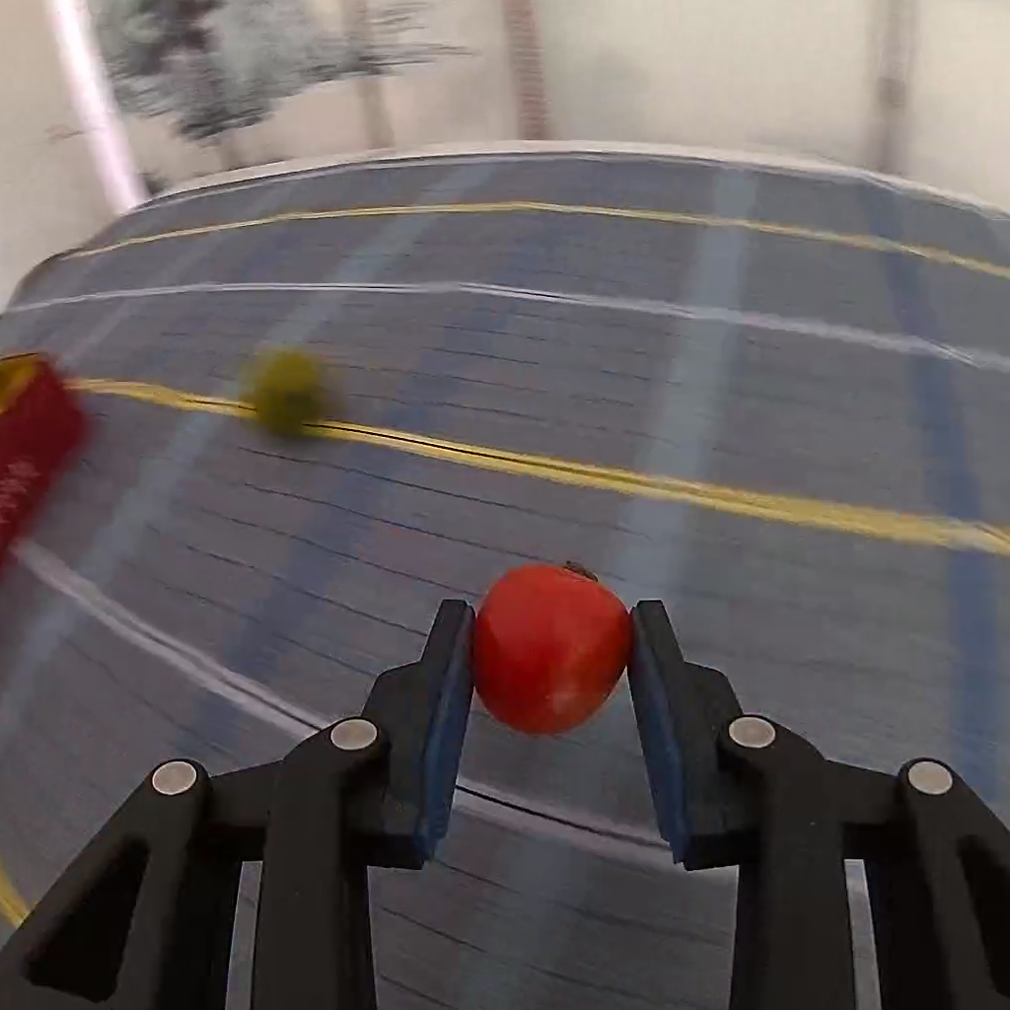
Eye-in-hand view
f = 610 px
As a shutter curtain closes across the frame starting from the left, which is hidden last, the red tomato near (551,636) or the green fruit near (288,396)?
the red tomato
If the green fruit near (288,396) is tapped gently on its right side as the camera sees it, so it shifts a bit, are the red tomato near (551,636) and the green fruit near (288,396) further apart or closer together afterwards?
further apart
